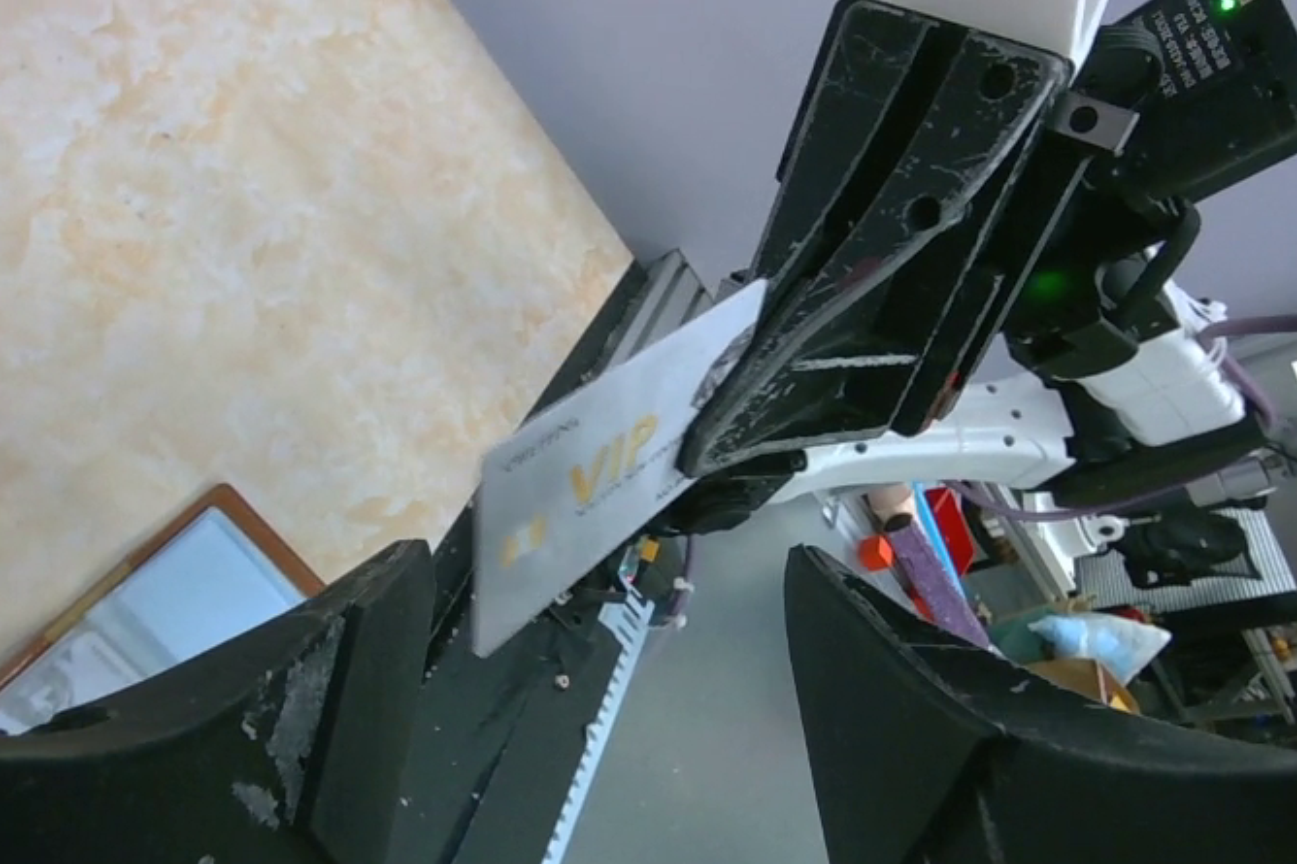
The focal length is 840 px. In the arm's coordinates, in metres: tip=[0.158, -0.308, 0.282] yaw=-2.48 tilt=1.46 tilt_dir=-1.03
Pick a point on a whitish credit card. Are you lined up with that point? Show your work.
Whitish credit card: at (579, 478)
Where the gripper would land, going straight down: (538, 591)
Error right in the picture ≈ -0.004 m
Error up in the picture ≈ 0.017 m
Picture right, in the arm's axes = (cos(yaw), sin(yaw)) = (cos(-2.48), sin(-2.48)) = (-0.789, -0.614)
Picture up, in the arm's axes = (-sin(yaw), cos(yaw)) = (0.614, -0.789)
Move = error right × picture right + error up × picture up = -0.004 × (-0.789, -0.614) + 0.017 × (0.614, -0.789) = (0.014, -0.011) m
New position = tip + move = (0.158, -0.308) + (0.014, -0.011) = (0.172, -0.319) m
Distance to move = √(0.014² + (-0.011)²) = 0.018 m
Lined up (within 0.02 m)? 0.018 < 0.02, so yes
